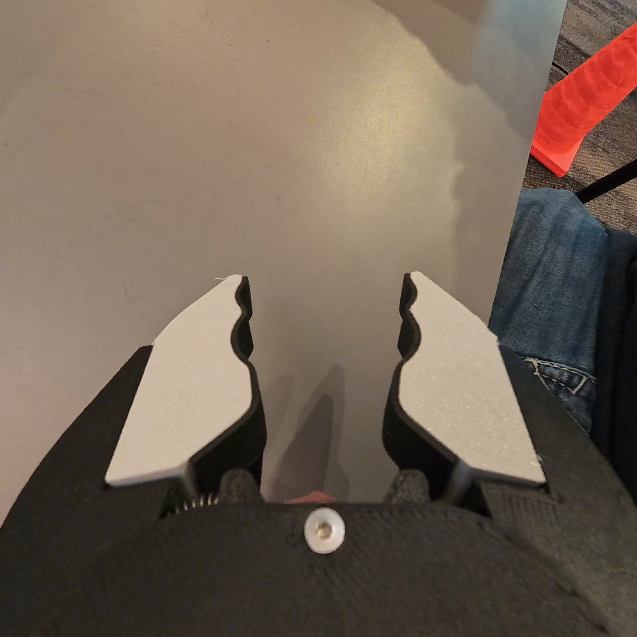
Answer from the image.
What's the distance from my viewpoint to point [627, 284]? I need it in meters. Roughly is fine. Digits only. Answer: 0.24
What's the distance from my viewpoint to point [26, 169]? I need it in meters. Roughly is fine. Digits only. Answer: 0.16
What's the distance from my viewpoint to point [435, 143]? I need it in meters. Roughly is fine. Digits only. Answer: 0.22
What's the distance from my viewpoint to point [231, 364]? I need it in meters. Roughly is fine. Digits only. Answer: 0.08
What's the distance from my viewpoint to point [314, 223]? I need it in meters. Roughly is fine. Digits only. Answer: 0.19
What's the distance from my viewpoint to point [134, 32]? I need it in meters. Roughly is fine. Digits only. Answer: 0.19
